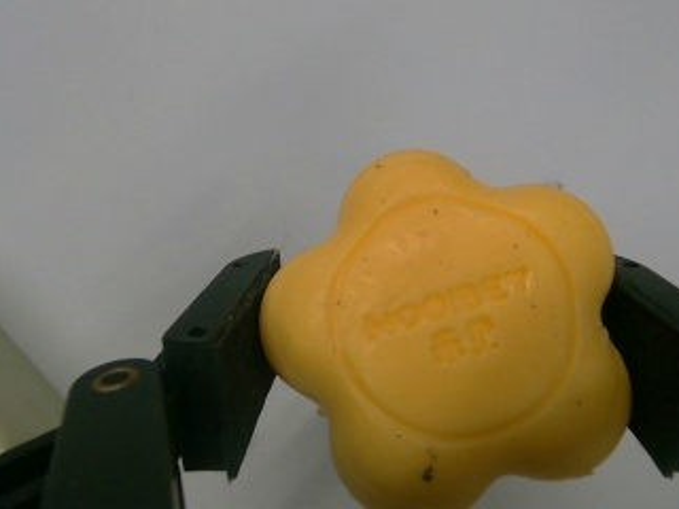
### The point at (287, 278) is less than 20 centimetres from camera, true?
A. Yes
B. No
A

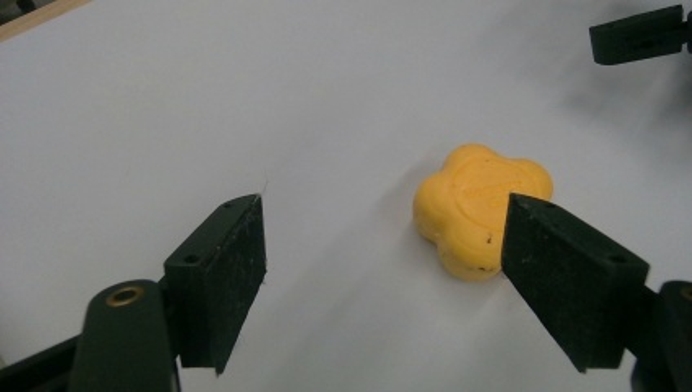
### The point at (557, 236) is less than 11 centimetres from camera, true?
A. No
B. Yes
B

